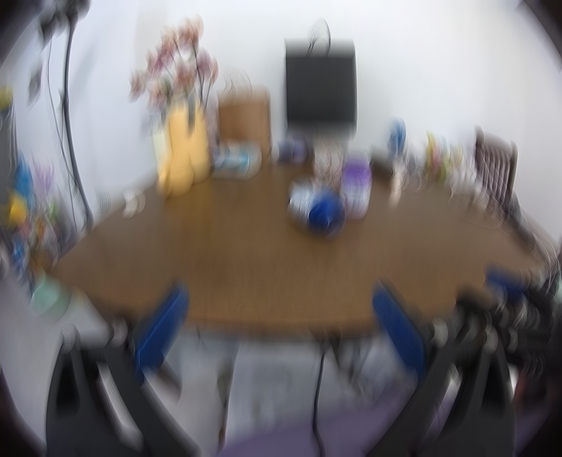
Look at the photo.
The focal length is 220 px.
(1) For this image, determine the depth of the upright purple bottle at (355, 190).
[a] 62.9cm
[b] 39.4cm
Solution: b
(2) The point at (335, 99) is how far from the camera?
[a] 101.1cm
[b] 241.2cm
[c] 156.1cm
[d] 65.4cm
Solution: d
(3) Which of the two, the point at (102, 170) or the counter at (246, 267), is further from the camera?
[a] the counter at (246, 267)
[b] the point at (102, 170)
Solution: b
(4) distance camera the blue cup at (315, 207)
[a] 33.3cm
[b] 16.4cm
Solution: a
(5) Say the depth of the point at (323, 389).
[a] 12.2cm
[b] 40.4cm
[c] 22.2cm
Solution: c
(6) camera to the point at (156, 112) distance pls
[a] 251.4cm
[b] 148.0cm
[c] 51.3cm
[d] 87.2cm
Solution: c
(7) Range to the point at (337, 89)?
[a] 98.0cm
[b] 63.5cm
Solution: b
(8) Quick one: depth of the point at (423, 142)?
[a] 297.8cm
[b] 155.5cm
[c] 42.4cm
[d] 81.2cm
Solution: d
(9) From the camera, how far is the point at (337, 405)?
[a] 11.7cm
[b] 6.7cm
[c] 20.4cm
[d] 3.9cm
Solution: c
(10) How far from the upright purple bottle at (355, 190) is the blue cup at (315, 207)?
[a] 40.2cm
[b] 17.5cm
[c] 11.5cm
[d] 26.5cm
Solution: c
